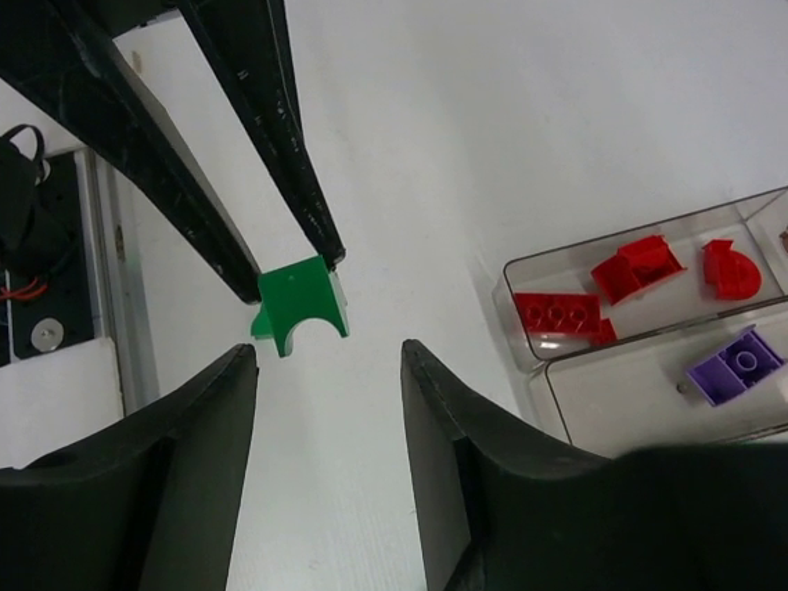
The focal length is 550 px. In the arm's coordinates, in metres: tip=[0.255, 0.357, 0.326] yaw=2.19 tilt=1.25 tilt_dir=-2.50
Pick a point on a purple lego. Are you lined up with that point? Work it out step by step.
Purple lego: at (747, 361)
Going straight down, the gripper lands at: (328, 354)
Offset right in the picture ~ 0.270 m
Offset up in the picture ~ 0.050 m
Picture right, in the arm's axes = (cos(yaw), sin(yaw)) = (cos(2.19), sin(2.19)) = (-0.580, 0.814)
Picture up, in the arm's axes = (-sin(yaw), cos(yaw)) = (-0.814, -0.580)
Move = offset right * picture right + offset up * picture up = 0.270 * (-0.580, 0.814) + 0.050 * (-0.814, -0.580) = (-0.197, 0.191) m
Target = tip + move = (0.255, 0.357) + (-0.197, 0.191) = (0.058, 0.548) m
Length of the move = sqrt((-0.197)**2 + 0.191**2) = 0.274 m
Lined up (within 0.02 m)? 0.274 >= 0.02, so no
